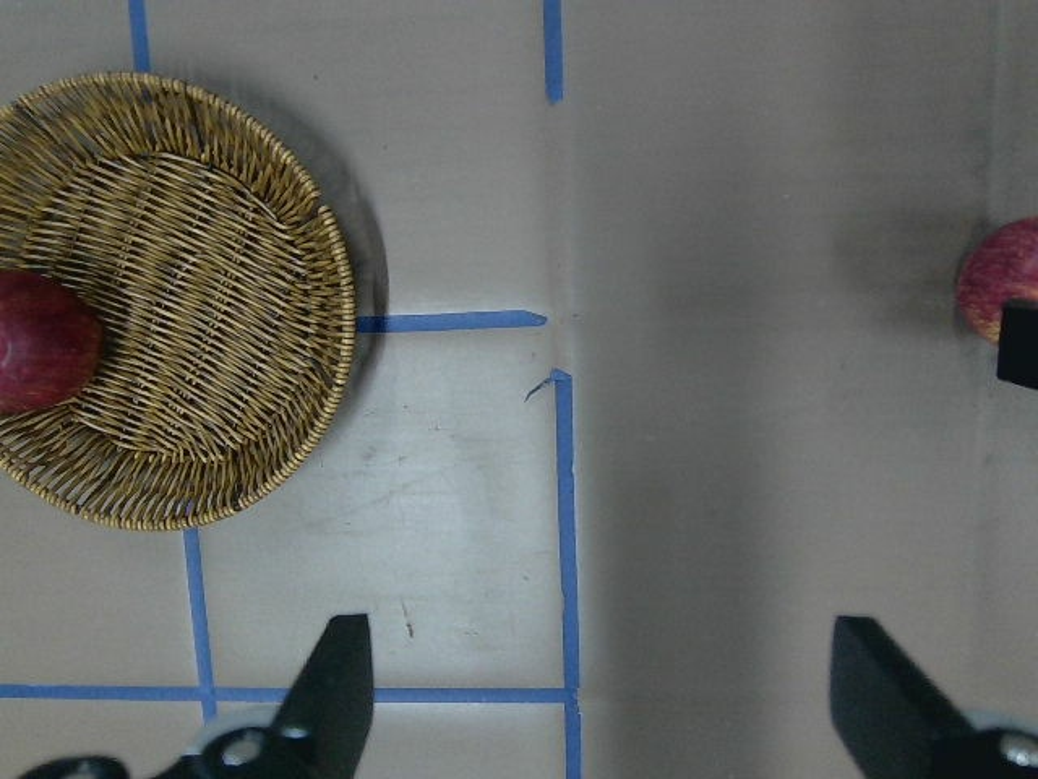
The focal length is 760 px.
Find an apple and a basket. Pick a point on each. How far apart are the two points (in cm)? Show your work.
Apple: at (49, 328), depth ~ 40.3 cm
Basket: at (150, 195), depth ~ 42.9 cm
Offset in the image plane ~ 8.8 cm
Depth offset = 42.9 - 40.3 = 2.6 cm
Distance = sqrt(offset in the image plane**2 + depth offset**2) = sqrt(8.8**2 + 2.6**2) = 9.2 cm
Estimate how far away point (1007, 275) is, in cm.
37.5
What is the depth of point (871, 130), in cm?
40.6
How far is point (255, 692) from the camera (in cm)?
48.2
